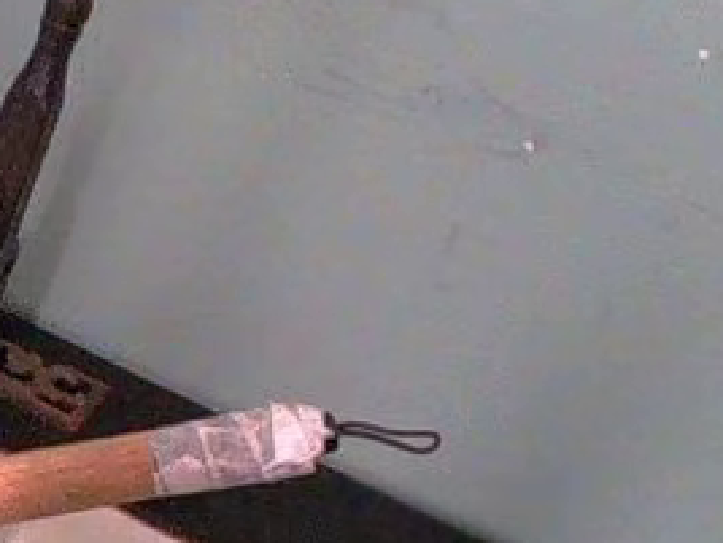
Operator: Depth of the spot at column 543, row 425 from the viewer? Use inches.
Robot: 17.5 in
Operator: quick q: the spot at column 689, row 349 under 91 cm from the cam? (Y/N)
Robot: Y
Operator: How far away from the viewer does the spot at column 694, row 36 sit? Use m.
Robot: 0.384 m
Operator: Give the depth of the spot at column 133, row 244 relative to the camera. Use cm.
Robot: 43.5 cm
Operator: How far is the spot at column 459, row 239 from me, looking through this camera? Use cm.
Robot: 42.0 cm
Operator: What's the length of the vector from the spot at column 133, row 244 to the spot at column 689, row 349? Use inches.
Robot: 8.6 in
